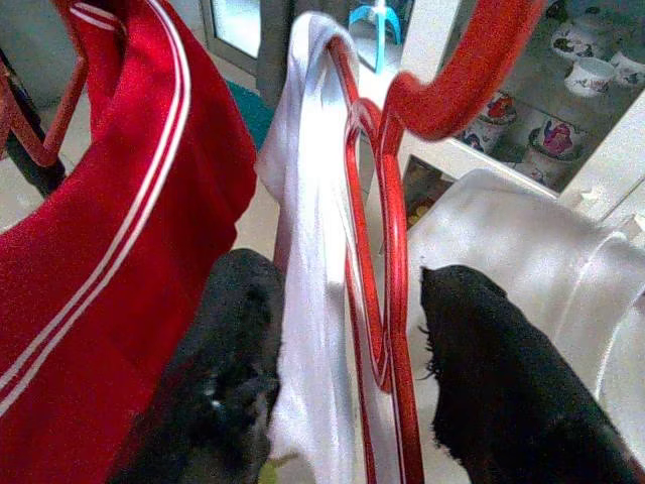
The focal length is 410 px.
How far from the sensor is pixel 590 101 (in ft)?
2.016

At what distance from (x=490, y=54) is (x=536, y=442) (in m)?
0.059

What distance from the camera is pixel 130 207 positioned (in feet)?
0.646

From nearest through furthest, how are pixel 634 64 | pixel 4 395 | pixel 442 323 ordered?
1. pixel 442 323
2. pixel 4 395
3. pixel 634 64

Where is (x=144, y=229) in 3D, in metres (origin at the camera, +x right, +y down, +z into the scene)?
(-0.090, -0.004, 0.205)

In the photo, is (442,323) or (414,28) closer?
(442,323)

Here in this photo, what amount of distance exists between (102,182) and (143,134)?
0.035 m

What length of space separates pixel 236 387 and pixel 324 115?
137 mm

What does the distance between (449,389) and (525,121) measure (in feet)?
2.431

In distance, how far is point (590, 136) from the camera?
622 millimetres

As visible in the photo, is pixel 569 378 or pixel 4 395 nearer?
pixel 569 378

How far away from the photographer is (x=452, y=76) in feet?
0.224

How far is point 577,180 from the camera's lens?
1.997 feet

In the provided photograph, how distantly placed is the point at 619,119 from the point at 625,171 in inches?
3.30

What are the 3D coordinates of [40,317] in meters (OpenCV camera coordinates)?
(-0.111, 0.031, 0.160)

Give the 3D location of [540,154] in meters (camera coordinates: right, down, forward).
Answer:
(0.375, -0.142, 0.692)

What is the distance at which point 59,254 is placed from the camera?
0.548ft

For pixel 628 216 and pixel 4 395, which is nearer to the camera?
pixel 4 395

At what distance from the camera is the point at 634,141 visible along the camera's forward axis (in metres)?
0.528

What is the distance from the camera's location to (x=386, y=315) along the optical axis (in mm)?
106

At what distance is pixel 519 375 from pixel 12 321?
0.173m

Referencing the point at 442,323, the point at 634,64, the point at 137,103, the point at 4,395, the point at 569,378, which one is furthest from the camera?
the point at 634,64

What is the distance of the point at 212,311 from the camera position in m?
0.072
